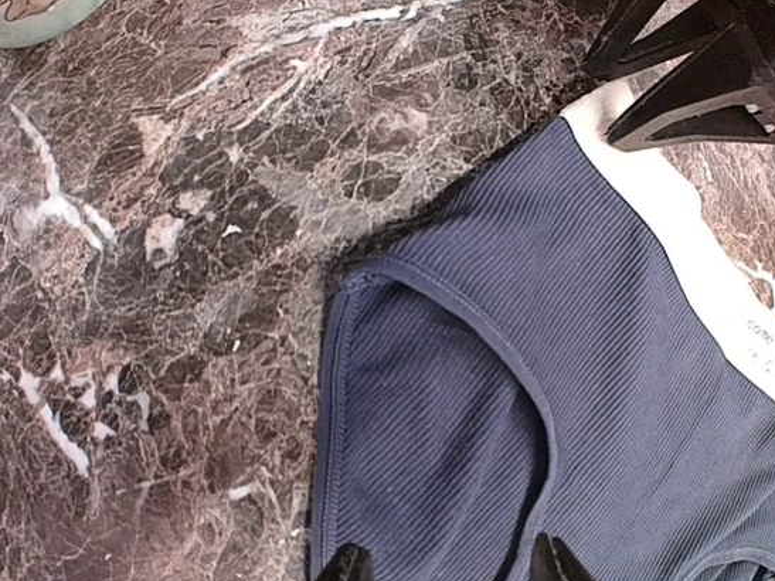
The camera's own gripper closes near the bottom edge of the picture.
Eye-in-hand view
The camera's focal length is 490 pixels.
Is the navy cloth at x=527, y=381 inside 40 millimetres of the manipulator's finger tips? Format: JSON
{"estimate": false}
